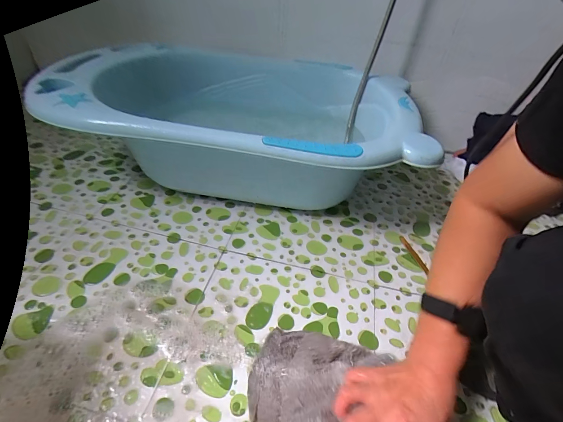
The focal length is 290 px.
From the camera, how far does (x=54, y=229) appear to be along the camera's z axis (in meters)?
0.588

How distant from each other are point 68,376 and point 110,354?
2.10 inches

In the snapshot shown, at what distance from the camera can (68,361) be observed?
416mm

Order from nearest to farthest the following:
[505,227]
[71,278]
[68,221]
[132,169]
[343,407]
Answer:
[505,227] < [343,407] < [71,278] < [68,221] < [132,169]

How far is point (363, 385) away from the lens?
0.354m

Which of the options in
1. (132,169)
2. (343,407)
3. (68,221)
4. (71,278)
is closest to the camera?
(343,407)

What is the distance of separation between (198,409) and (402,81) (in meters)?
0.869

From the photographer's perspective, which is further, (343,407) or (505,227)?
(343,407)

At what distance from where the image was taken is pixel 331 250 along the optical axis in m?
0.614

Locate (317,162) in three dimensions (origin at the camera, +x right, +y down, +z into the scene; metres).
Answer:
(0.060, -0.081, 0.489)

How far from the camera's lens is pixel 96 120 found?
49.8cm

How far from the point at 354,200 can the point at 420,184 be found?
22.5cm

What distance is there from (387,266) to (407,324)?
4.86 inches

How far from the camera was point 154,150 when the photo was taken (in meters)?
0.546

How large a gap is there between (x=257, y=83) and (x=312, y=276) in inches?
23.38

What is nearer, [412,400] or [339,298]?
[412,400]

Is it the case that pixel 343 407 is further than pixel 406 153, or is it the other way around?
pixel 406 153

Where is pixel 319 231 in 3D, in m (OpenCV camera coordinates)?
(0.085, 0.046, 0.653)

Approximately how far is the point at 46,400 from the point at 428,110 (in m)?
1.025

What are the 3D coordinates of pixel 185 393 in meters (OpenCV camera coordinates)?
(-0.132, 0.250, 0.404)

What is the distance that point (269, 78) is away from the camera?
832 mm

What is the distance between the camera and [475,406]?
0.413 metres

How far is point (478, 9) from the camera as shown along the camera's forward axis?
72.1 centimetres
